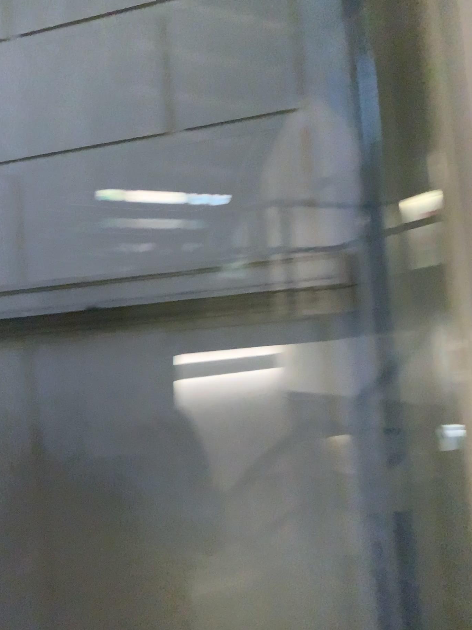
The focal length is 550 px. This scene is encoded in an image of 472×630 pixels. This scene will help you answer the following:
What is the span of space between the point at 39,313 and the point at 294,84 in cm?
99

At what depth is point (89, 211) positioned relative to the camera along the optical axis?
1672 millimetres

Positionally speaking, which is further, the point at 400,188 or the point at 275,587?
the point at 275,587

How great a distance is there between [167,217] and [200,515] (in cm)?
86

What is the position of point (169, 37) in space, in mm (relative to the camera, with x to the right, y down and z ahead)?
(-198, -827, 1634)

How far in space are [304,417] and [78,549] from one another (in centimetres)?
79

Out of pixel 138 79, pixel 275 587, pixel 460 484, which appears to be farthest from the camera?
pixel 138 79

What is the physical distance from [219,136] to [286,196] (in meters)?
0.27

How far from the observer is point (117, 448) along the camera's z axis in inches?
64.3

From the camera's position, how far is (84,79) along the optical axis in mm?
1685

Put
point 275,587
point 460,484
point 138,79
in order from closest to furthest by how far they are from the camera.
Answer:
point 460,484 → point 275,587 → point 138,79

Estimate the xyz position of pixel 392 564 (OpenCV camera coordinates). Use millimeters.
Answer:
(398, 634, 1419)

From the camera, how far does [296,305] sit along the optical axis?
154 centimetres

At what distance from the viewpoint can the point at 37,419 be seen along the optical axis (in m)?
1.69

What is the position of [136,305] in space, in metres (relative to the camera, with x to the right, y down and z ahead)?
(-0.29, -0.03, 1.62)

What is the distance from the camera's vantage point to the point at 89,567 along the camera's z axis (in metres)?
1.65

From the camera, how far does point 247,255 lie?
156 centimetres

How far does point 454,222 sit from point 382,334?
74cm

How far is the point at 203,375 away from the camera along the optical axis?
1.59 metres

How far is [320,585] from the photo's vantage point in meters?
1.49

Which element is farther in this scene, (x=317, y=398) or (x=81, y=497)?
(x=81, y=497)

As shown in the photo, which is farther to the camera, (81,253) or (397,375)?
(81,253)

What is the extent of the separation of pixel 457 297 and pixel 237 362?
0.91m
